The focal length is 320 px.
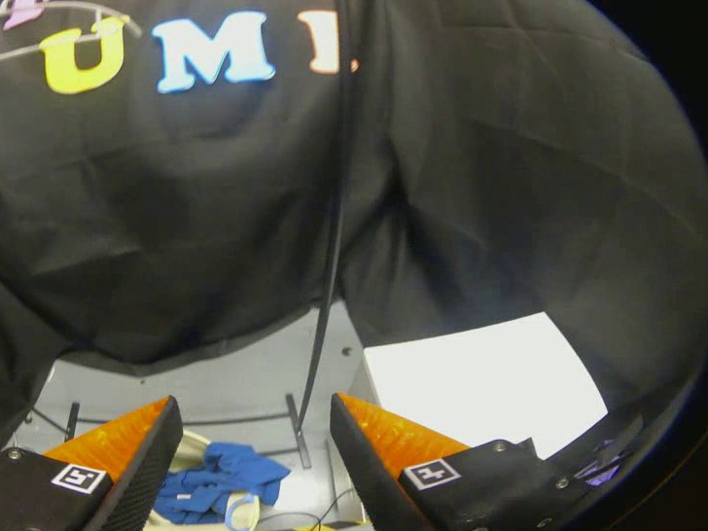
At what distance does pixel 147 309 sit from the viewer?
2.891 ft

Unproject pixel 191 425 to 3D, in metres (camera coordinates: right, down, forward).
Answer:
(-0.505, 0.636, 0.825)

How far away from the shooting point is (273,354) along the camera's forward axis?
120.6cm

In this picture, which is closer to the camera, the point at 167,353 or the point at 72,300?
the point at 72,300

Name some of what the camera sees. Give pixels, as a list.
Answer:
- yellow-black striped tape (301,530)
- blue garment (213,479)

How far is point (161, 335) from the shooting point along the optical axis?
0.965 m

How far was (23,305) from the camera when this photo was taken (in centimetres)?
61.9

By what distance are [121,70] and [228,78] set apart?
1.095ft

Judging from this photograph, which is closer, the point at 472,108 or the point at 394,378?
the point at 394,378

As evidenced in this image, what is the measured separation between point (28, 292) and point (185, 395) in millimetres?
717

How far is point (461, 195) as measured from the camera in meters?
0.837

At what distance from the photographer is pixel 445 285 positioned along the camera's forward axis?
1.016 meters

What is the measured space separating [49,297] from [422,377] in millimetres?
1103

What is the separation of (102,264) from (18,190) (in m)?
0.404

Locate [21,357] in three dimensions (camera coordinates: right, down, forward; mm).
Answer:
(-1137, 407, 577)

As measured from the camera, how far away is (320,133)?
36.08 inches

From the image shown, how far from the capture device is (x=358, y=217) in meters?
1.150
